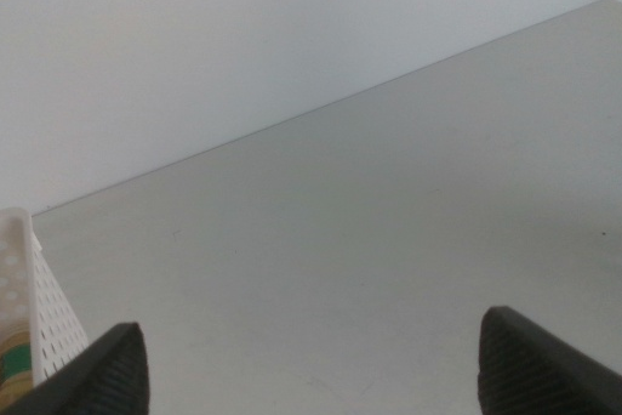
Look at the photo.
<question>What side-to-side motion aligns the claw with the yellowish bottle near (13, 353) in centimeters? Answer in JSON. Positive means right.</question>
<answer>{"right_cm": -22.3}</answer>
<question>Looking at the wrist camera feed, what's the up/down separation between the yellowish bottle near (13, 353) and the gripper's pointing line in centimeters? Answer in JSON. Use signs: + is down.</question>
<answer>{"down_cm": 18.4}</answer>
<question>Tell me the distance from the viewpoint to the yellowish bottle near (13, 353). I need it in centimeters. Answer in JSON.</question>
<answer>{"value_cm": 42.1}</answer>
